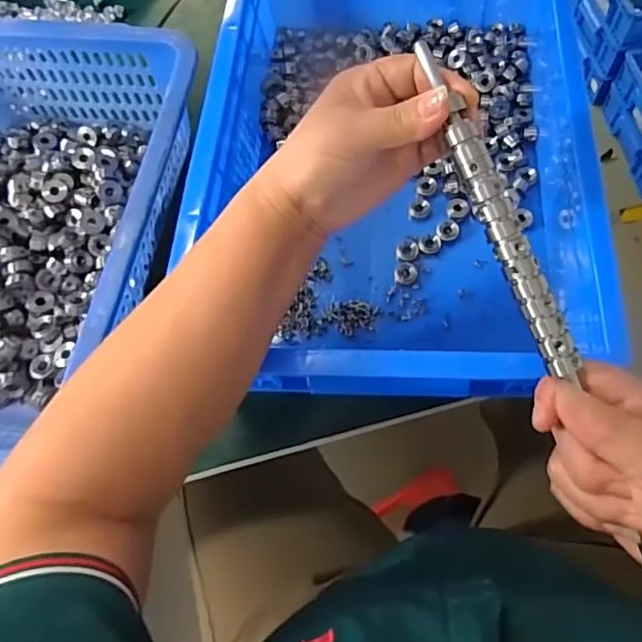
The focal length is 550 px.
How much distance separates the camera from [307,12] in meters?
0.555

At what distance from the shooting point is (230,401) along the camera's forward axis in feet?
1.085

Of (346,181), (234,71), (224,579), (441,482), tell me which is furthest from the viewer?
(441,482)

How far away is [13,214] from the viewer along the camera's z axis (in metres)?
0.495

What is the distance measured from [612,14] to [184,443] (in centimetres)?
140.4

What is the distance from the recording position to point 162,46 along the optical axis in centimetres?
45.0

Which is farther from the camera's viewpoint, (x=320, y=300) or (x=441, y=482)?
(x=441, y=482)

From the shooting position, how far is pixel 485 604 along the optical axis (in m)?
0.268

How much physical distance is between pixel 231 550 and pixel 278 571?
54 mm

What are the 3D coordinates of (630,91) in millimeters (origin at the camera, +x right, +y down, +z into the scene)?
(765, -564, 1186)

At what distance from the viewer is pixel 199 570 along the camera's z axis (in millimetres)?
621

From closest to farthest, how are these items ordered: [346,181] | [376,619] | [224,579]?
[376,619]
[346,181]
[224,579]

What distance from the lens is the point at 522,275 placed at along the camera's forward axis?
276mm

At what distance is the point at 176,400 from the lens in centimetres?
30.7

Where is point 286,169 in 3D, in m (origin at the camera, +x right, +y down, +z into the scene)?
(-0.018, -0.087, 0.302)

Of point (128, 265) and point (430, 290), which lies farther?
point (430, 290)

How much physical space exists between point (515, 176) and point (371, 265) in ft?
0.524

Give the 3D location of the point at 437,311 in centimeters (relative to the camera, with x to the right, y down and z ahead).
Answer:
(10.1, -1.1, 45.4)

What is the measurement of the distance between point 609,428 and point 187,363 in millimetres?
215

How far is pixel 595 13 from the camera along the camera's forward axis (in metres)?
1.231

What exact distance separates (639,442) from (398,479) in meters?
0.859

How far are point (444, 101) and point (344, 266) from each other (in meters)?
0.233

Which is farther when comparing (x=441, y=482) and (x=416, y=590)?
(x=441, y=482)
